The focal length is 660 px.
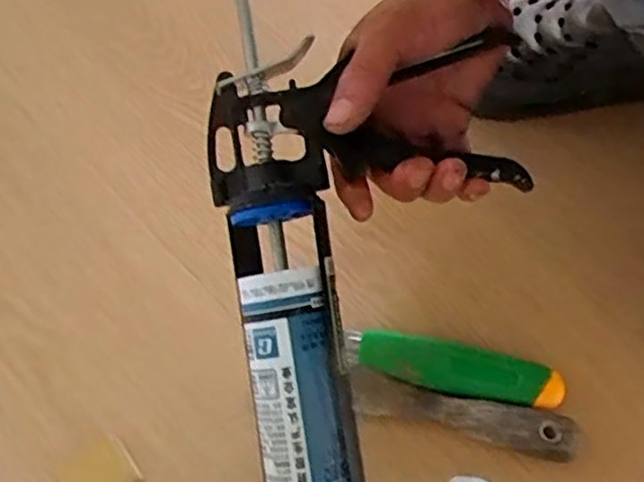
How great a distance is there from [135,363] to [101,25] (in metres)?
0.34

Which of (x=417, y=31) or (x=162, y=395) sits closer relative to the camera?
(x=417, y=31)

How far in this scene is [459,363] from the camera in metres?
0.46

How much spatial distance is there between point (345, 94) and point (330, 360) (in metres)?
0.14

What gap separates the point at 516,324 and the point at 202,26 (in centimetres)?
41.1

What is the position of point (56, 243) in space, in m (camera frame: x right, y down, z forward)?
(-0.198, 0.001, 0.508)

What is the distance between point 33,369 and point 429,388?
27.3 centimetres

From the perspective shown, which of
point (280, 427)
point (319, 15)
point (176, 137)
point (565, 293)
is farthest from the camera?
point (319, 15)

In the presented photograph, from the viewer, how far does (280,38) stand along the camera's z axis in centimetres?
66.9

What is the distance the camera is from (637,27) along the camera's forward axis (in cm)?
45.9

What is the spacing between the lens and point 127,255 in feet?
1.68

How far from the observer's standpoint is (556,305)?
0.50 metres

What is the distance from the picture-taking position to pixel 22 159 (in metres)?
0.54

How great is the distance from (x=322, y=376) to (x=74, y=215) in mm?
276

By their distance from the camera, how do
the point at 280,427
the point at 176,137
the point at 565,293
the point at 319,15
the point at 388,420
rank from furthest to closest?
1. the point at 319,15
2. the point at 176,137
3. the point at 565,293
4. the point at 388,420
5. the point at 280,427

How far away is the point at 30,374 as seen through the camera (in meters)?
0.47

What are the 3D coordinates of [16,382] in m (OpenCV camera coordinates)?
(-0.208, 0.096, 0.473)

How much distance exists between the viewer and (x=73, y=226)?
515mm

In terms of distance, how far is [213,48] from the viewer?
624mm

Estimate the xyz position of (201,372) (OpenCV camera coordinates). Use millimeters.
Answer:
(-85, 93, 483)

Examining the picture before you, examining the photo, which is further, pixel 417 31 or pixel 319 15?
pixel 319 15

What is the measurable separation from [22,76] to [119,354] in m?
0.26
